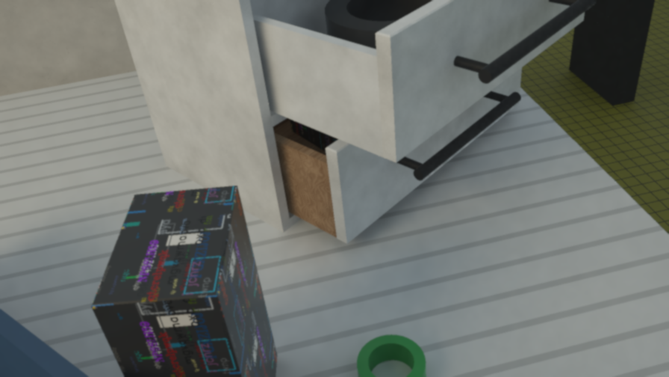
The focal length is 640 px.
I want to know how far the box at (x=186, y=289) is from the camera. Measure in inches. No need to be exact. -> It's 13 inches away.
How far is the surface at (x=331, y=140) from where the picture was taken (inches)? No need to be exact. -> Estimated at 26 inches.
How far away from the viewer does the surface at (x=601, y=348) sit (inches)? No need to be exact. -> The camera is 18 inches from the surface at (x=601, y=348).
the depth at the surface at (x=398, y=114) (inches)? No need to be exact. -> Estimated at 17 inches.
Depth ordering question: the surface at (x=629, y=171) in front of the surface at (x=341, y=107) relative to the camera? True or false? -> False
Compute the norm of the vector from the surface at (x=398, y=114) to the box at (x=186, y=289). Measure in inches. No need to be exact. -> Estimated: 8 inches.
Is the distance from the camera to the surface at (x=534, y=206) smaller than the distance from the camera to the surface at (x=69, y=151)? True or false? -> True
